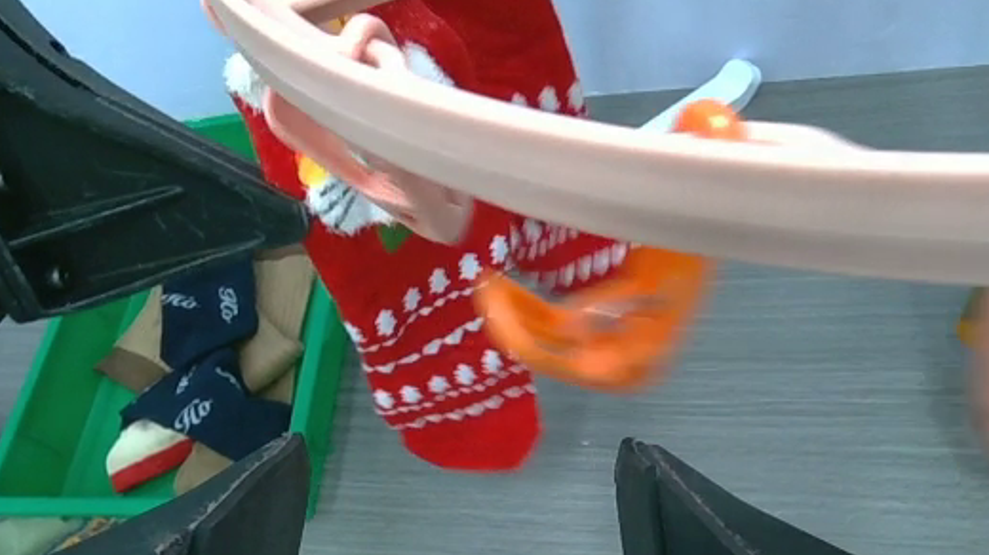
<question>Can you tell me the distance from the gripper's fingers to the red sock located at (425, 343)? Roughly is fine. Write numbers in words.</question>
<answer>Sixteen centimetres</answer>
